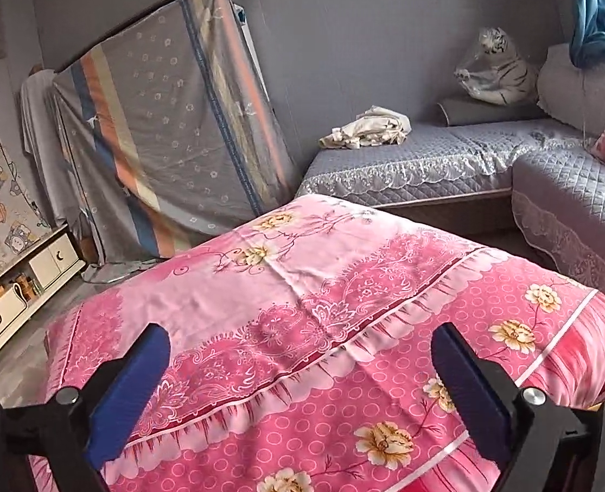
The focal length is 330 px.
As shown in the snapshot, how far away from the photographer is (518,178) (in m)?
1.102

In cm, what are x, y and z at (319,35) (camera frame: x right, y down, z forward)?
(11.2, -139.2, 189.3)

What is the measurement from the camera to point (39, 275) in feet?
6.562

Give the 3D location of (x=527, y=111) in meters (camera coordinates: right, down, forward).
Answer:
(1.399, -0.817, 1.594)

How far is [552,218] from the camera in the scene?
0.857 metres

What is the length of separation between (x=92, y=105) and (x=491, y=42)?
2617 millimetres

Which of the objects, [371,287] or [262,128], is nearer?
[371,287]

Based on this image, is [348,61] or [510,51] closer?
[510,51]

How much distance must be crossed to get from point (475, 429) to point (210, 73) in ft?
6.418

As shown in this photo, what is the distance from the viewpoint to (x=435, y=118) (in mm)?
1997

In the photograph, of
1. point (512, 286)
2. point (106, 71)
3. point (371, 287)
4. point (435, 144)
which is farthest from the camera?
point (106, 71)

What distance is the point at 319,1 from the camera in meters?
1.776

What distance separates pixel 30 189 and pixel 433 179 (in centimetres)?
298.3

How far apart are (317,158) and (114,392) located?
5.524 feet

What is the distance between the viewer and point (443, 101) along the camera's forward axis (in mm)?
1822

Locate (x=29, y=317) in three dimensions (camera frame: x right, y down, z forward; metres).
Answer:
(-2.046, 0.569, 1.840)

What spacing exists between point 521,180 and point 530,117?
3.043 feet

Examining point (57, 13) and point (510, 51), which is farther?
point (57, 13)

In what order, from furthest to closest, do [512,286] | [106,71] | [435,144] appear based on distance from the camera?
[106,71]
[435,144]
[512,286]

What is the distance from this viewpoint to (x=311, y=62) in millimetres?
1992

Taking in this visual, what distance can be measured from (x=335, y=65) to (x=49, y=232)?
2622 millimetres

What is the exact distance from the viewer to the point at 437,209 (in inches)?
53.13

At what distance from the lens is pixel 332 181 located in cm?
138.8
